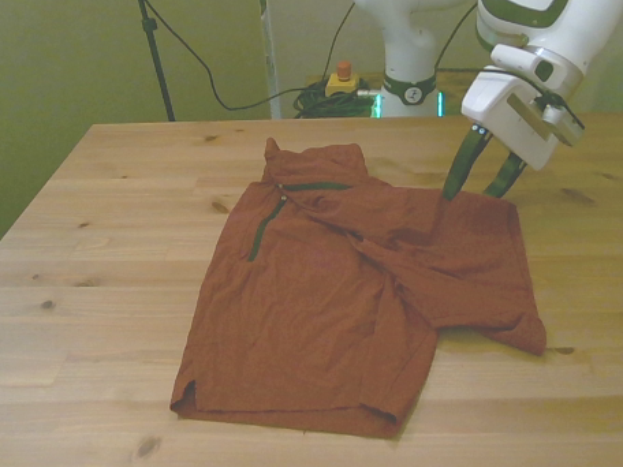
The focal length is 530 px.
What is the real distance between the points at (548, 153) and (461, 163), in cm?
16.1
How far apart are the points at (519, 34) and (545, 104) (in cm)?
10.4
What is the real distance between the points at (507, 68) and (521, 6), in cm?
8.8
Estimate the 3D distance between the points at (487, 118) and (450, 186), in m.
0.101
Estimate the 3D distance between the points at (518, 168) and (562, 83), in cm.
13.4
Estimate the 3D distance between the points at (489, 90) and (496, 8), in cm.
12.3
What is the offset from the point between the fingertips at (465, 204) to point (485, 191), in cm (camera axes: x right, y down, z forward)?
3.6, -1.5, 3.0
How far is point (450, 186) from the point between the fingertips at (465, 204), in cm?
5.0
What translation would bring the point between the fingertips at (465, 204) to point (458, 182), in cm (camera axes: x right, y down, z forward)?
-1.9, -3.1, -4.1
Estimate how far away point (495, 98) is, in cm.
62.3
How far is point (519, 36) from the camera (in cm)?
71.1
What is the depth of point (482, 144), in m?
0.662
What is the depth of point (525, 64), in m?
0.624
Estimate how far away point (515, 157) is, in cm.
73.0
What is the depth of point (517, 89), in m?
0.645
